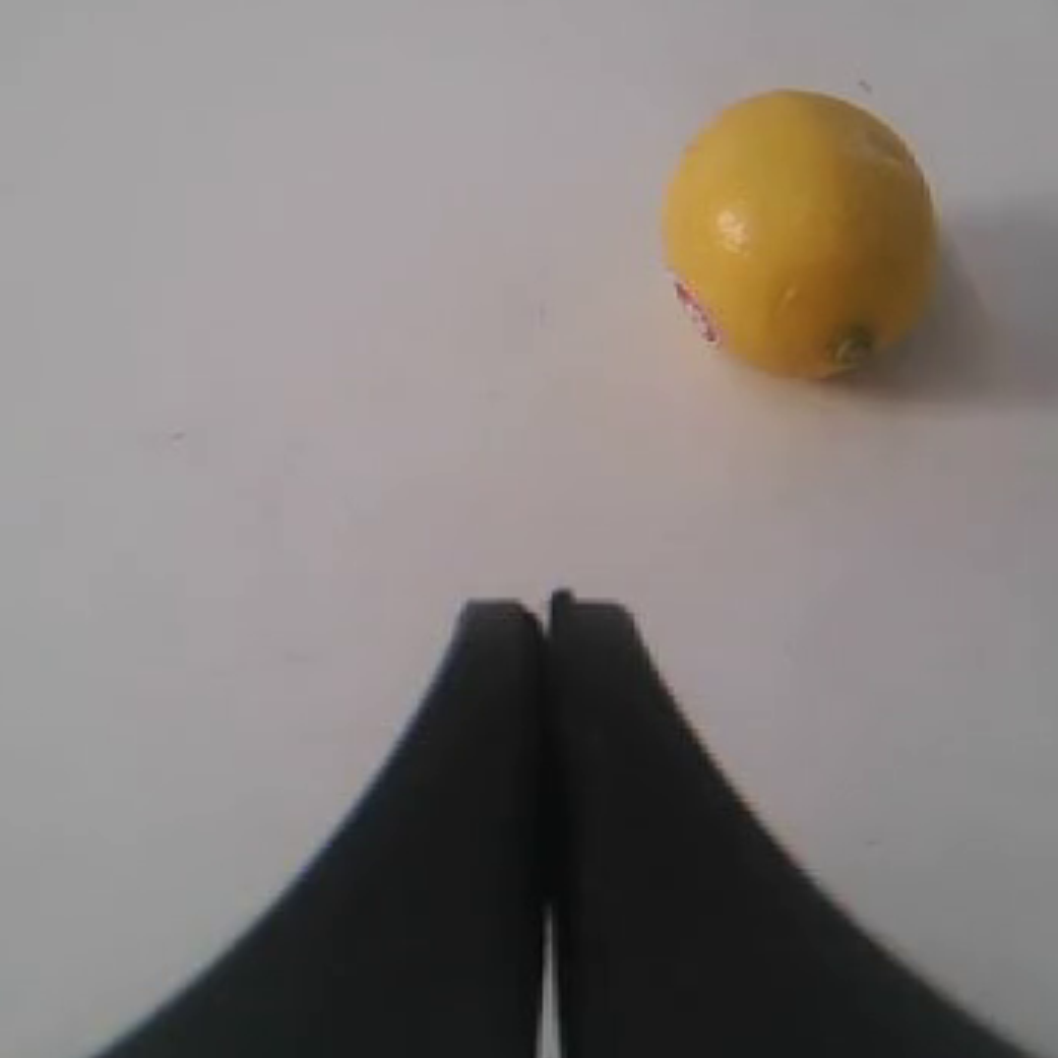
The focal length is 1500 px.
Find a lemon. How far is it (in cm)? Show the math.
Location: (797, 233)
Endpoints: (738, 106), (865, 359)
Size in pixels = sqrt((865 - 738)**2 + (359 - 106)**2) = 283 px
Real size ~ 5.9 cm
Distance = focal length * real size / size in pixels = 1500 * 5.9 / 283 = 31.3 cm
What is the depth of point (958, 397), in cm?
31.4
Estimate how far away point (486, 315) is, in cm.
34.5
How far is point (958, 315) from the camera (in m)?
0.333
